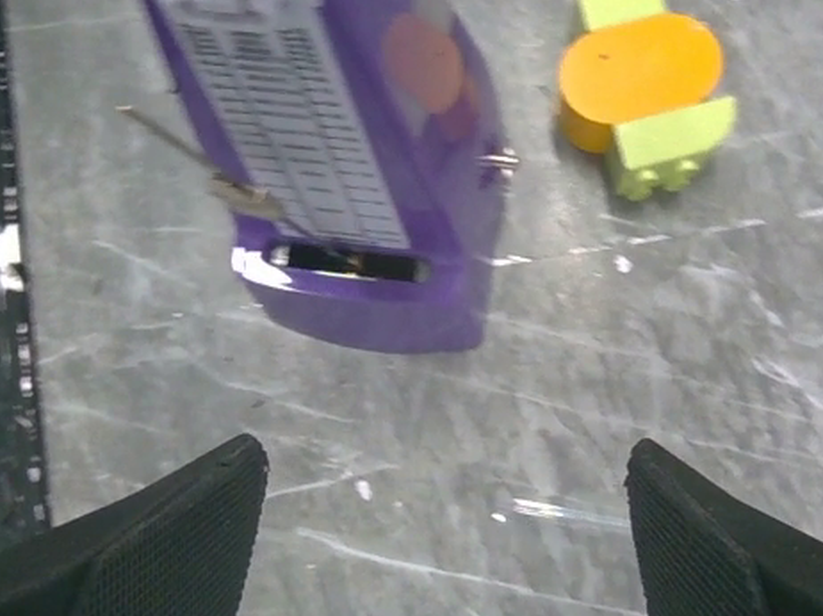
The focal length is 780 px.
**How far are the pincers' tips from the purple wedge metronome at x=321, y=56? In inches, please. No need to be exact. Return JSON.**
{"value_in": 3}

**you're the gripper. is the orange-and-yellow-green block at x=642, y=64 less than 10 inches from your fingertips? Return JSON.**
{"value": true}

